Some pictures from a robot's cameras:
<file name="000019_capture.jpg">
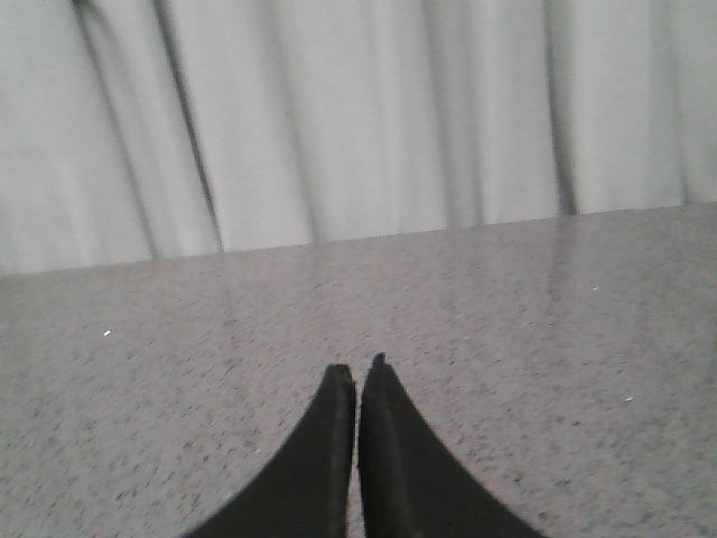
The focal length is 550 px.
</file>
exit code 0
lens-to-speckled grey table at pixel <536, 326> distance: 0.414 m
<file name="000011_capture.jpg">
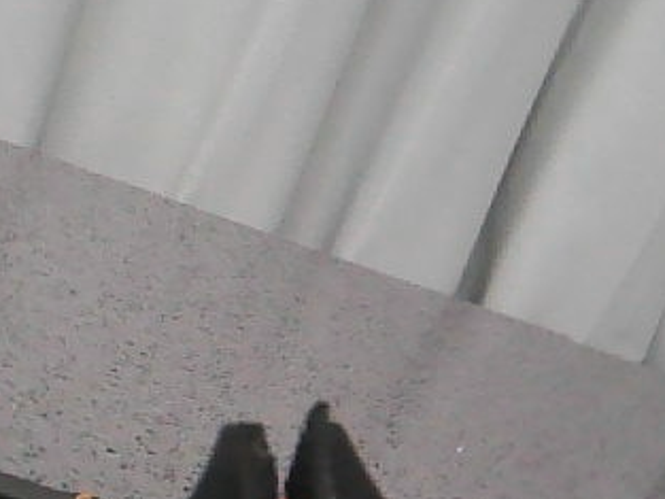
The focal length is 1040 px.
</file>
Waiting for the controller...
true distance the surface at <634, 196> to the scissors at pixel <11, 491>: 0.483 m
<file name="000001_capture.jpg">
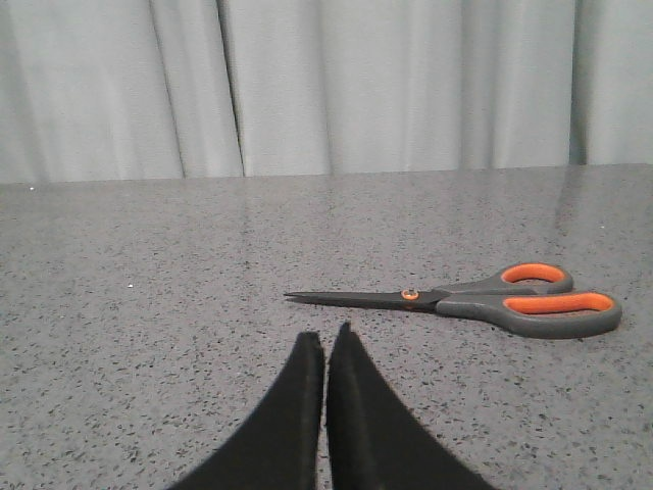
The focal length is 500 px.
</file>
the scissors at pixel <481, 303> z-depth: 0.304 m
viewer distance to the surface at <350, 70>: 0.601 m
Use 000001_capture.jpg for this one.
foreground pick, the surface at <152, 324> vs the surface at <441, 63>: The surface at <152, 324>
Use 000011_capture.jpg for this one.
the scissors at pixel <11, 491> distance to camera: 0.339 m
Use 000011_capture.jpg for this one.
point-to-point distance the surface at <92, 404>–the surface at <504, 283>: 0.382 m
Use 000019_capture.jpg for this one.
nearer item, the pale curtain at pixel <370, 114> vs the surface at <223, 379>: The surface at <223, 379>
